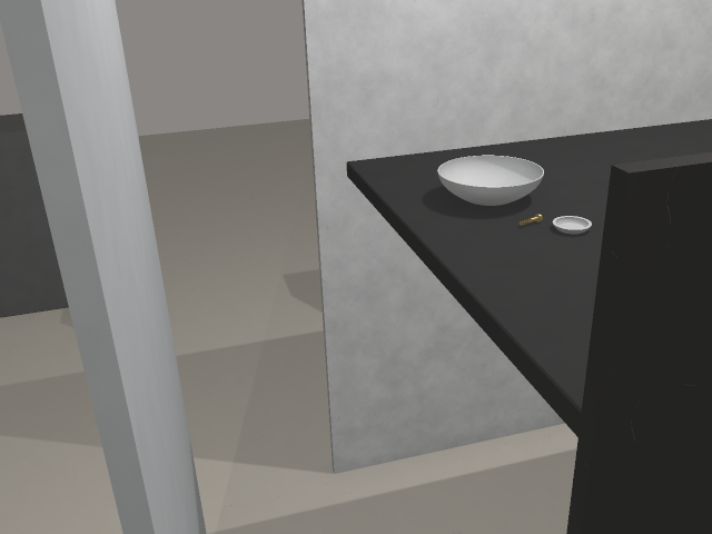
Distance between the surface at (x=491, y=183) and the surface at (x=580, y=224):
19.8 centimetres
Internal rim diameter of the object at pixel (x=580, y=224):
4.3 centimetres
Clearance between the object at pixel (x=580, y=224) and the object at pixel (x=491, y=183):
6.6 centimetres
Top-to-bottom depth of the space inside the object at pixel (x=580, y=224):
0.7 centimetres
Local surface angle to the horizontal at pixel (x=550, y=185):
0°
